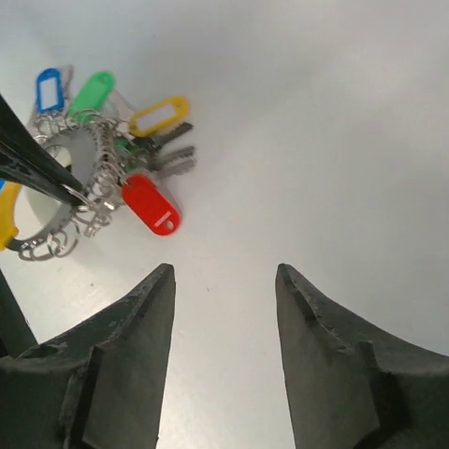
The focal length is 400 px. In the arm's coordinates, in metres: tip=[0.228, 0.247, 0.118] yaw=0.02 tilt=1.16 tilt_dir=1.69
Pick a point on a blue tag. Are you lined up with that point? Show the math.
Blue tag: pixel (50, 102)
Going straight down, the gripper lands at: (264, 296)
Gap right in the picture ≈ -0.168 m
Gap up in the picture ≈ 0.158 m
Picture right, in the arm's axes = (cos(yaw), sin(yaw)) = (cos(0.02), sin(0.02)) = (1.000, 0.020)
Picture up, in the arm's axes = (-sin(yaw), cos(yaw)) = (-0.020, 1.000)
Move = gap right × picture right + gap up × picture up = -0.168 × (1.000, 0.020) + 0.158 × (-0.020, 1.000) = (-0.171, 0.155) m
Target = tip + move = (0.228, 0.247) + (-0.171, 0.155) = (0.057, 0.402) m
Length of the move = √((-0.171)² + 0.155²) = 0.231 m
Lined up (within 0.02 m)? 0.231 ≥ 0.02, so no
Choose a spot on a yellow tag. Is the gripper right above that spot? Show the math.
Yellow tag: pixel (160, 116)
Going straight down, the gripper lands at: (264, 296)
Gap right in the picture ≈ -0.075 m
Gap up in the picture ≈ 0.138 m
Picture right, in the arm's axes = (cos(yaw), sin(yaw)) = (cos(0.02), sin(0.02)) = (1.000, 0.020)
Picture up, in the arm's axes = (-sin(yaw), cos(yaw)) = (-0.020, 1.000)
Move = gap right × picture right + gap up × picture up = -0.075 × (1.000, 0.020) + 0.138 × (-0.020, 1.000) = (-0.078, 0.137) m
Target = tip + move = (0.228, 0.247) + (-0.078, 0.137) = (0.150, 0.384) m
Length of the move = √((-0.078)² + 0.137²) = 0.158 m
Lined up (within 0.02 m)? 0.158 ≥ 0.02, so no
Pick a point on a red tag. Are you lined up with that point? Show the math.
Red tag: pixel (144, 198)
Going straight down, the gripper lands at: (264, 296)
Gap right in the picture ≈ -0.075 m
Gap up in the picture ≈ 0.064 m
Picture right, in the arm's axes = (cos(yaw), sin(yaw)) = (cos(0.02), sin(0.02)) = (1.000, 0.020)
Picture up, in the arm's axes = (-sin(yaw), cos(yaw)) = (-0.020, 1.000)
Move = gap right × picture right + gap up × picture up = -0.075 × (1.000, 0.020) + 0.064 × (-0.020, 1.000) = (-0.076, 0.062) m
Target = tip + move = (0.228, 0.247) + (-0.076, 0.062) = (0.152, 0.309) m
Length of the move = √((-0.076)² + 0.062²) = 0.098 m
Lined up (within 0.02 m)? 0.098 ≥ 0.02, so no
